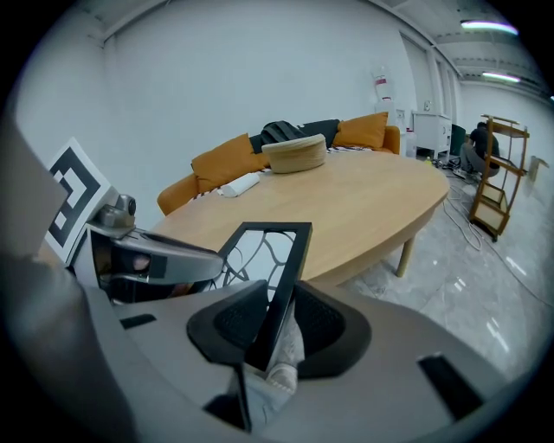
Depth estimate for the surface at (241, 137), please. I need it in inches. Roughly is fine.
approx. 37 inches
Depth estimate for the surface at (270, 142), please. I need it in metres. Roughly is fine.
approx. 0.96 metres
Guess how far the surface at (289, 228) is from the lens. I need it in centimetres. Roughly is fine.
approx. 15 centimetres
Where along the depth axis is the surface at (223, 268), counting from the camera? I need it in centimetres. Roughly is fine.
approx. 14 centimetres
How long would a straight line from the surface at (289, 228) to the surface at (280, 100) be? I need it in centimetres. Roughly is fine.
approx. 135 centimetres
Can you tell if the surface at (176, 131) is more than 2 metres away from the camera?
nope
